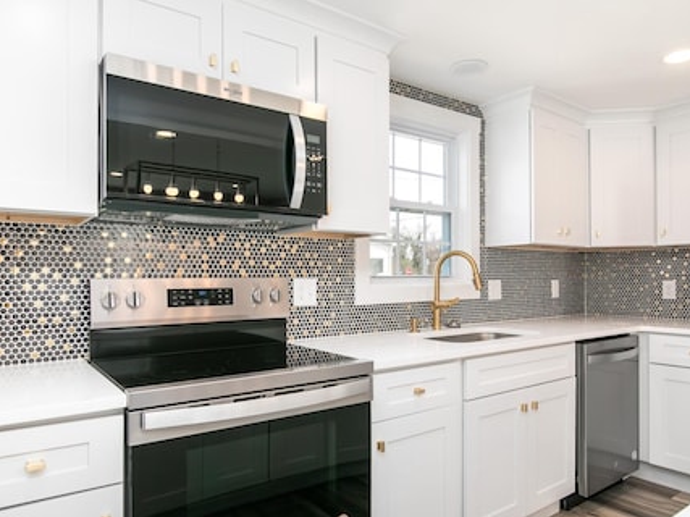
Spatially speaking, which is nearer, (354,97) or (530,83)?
(354,97)

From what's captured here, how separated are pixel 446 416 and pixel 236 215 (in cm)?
113

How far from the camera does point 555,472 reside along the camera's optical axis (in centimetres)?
256

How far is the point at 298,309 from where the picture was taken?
232 cm

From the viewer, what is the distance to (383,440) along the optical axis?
6.05ft

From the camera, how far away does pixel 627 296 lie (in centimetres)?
372

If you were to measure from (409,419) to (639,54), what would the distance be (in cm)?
204

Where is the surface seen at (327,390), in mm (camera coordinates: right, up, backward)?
(-57, -416, -1626)

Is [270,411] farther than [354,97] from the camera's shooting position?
No

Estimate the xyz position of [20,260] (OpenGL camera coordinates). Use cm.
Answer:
(-106, -1, -169)

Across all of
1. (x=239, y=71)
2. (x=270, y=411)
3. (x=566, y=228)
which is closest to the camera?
(x=270, y=411)

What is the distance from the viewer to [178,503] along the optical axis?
4.36ft

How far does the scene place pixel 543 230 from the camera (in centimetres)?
308

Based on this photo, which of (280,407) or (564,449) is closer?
(280,407)

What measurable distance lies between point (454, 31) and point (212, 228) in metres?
1.33

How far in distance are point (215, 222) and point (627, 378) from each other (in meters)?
2.44

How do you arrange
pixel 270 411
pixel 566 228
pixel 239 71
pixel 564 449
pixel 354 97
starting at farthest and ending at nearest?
1. pixel 566 228
2. pixel 564 449
3. pixel 354 97
4. pixel 239 71
5. pixel 270 411

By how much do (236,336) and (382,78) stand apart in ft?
4.12

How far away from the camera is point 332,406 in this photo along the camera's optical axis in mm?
1654

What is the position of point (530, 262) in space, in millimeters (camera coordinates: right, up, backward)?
(1230, -34, -3520)

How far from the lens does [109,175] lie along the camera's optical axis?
4.96 ft

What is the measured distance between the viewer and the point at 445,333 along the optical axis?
9.02 ft

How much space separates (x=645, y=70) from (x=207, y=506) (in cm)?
287
